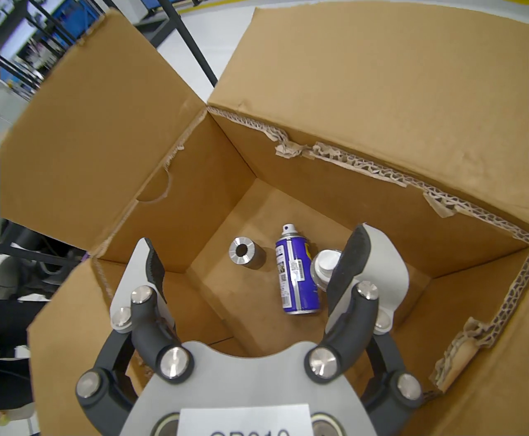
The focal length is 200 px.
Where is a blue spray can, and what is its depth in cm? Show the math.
Position in the image: (295, 278)
Endpoints: (291, 223), (302, 314)
Apparent size = sqrt((302 - 291)^2 + (314 - 223)^2) = 92 px
Real size ≈ 10.9 cm
Depth = focal length * real size / apparent size = 200 * 10.9 / 92 = 23.7 cm
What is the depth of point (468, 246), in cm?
13.7
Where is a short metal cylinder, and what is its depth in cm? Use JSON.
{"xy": [246, 253], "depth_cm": 26.0}
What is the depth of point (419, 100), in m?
0.122
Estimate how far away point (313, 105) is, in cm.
16.1
